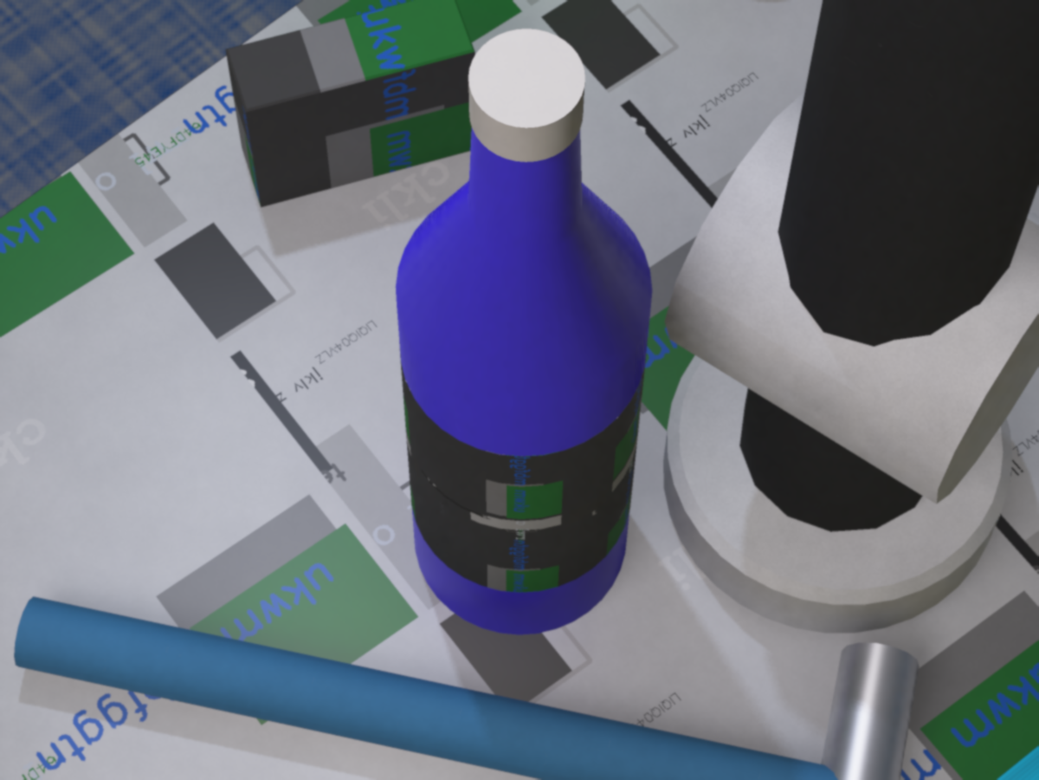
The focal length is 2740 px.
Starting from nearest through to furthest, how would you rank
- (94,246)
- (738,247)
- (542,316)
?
(542,316)
(738,247)
(94,246)

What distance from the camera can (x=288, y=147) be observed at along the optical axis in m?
1.002

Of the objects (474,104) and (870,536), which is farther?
(870,536)

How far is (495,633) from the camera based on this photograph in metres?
0.960

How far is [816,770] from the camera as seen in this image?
914 millimetres

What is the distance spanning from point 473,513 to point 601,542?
60 millimetres

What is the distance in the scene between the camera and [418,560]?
96.6 cm

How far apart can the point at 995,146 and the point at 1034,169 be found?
3.7 centimetres

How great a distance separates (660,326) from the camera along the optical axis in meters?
1.013

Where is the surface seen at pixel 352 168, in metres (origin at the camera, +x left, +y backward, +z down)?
(0.063, -1.029, -0.083)

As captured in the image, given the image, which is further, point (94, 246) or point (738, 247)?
point (94, 246)

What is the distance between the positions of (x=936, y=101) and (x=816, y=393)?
0.158 metres

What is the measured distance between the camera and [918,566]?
36.78 inches

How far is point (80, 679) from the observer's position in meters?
0.938

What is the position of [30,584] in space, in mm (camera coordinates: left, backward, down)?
(173, -967, 69)

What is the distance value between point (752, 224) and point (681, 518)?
163mm

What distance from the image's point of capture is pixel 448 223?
2.545 ft

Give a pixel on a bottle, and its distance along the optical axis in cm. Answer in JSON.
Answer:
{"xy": [523, 357], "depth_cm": 78.1}
